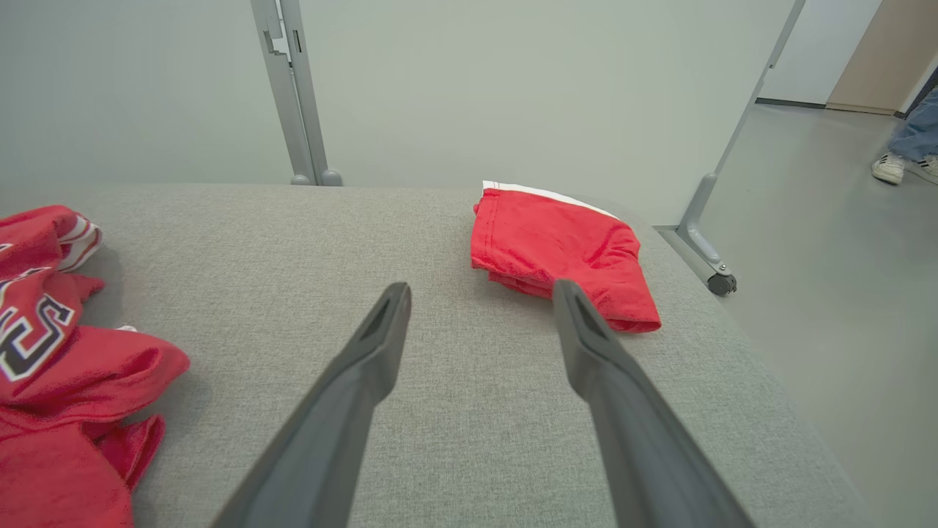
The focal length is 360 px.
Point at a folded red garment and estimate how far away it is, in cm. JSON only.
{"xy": [564, 250], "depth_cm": 31.6}
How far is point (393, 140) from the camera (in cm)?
73.2
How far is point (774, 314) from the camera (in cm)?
99.1
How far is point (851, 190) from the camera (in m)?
1.61
